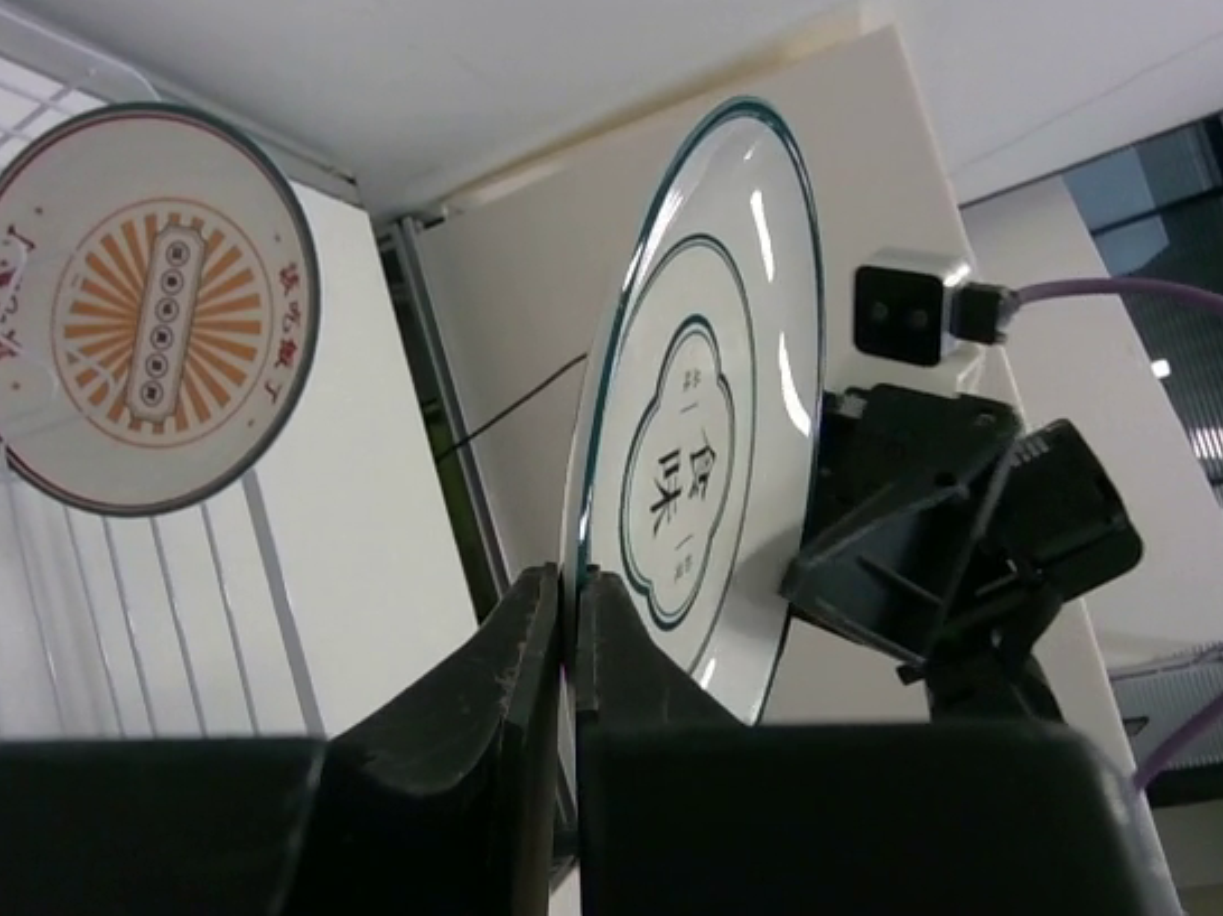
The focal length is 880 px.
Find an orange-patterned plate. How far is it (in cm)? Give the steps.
Pixel: (137, 298)
Endpoints: (91, 508), (181, 108)
Span in pixels = √((181 - 91)² + (508 - 108)²) = 410 px
Physical span ≈ 19.4 cm
Depth = focal length × physical span / span in pixels = 880 × 19.4 / 410 = 41.6 cm
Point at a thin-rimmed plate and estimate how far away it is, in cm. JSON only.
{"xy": [695, 437], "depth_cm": 20.1}
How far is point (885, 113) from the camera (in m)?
0.948
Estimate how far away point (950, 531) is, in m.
0.316
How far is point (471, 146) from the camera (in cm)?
98.1
